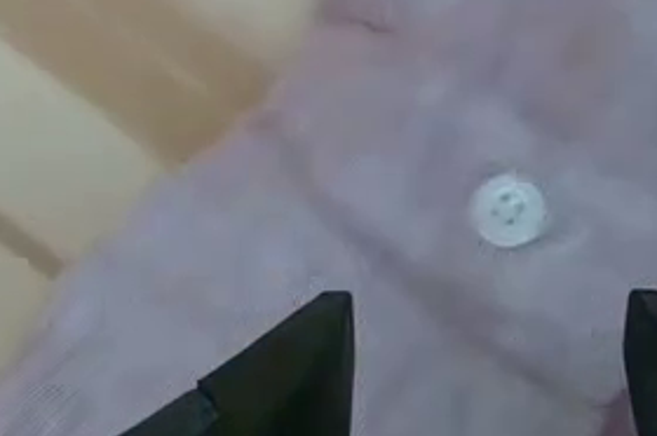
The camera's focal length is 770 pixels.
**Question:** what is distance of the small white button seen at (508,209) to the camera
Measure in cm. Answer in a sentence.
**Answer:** The small white button seen at (508,209) has a depth from the camera of 20.8 centimeters.

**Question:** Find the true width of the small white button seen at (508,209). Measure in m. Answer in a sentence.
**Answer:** From the image, the width of the small white button seen at (508,209) is estimated at 0.022 meters.

